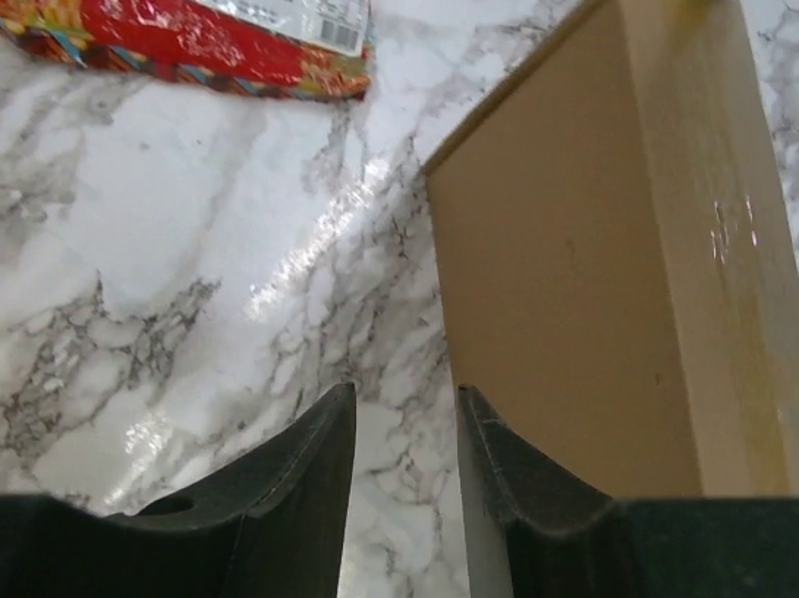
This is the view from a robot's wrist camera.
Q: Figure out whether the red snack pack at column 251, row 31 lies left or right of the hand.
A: Left, no doubt.
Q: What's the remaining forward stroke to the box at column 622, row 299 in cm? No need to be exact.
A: About 6 cm along the axis.
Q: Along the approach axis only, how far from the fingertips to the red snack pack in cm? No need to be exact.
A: 24 cm ahead.
